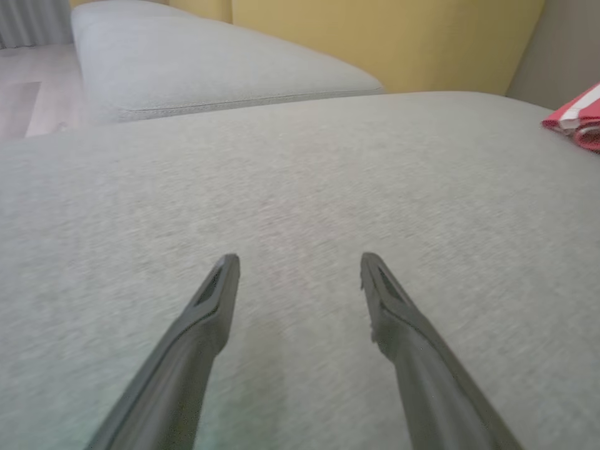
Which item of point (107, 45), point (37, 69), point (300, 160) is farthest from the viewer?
point (37, 69)

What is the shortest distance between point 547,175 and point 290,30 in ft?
3.201

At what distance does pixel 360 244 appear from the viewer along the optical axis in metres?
0.146

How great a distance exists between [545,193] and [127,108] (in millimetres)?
502

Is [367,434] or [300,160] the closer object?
[367,434]

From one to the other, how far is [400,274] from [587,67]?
2.852 feet

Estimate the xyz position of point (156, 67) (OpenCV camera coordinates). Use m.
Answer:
(-0.240, -0.264, 0.515)

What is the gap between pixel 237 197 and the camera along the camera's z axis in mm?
168

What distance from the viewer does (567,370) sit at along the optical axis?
4.28 inches

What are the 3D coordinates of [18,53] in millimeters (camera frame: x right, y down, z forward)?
(-2131, -1306, 2243)

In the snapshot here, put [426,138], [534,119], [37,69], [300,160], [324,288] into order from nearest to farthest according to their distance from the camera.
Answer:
[324,288] → [300,160] → [426,138] → [534,119] → [37,69]

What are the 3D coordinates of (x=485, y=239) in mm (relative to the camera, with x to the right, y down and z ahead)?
(97, 8, 159)

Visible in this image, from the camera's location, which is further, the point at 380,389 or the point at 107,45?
the point at 107,45

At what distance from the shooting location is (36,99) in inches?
56.74

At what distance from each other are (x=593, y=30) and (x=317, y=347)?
92.4 centimetres

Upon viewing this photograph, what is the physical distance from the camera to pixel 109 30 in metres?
0.887

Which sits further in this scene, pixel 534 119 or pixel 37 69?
pixel 37 69

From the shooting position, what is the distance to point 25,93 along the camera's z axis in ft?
4.928

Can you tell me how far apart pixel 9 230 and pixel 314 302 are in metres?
0.145

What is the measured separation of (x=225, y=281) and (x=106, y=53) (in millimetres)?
782

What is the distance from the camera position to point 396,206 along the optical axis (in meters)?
0.173

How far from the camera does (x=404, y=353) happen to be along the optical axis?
0.234 ft

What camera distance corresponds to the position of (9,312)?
0.340 feet
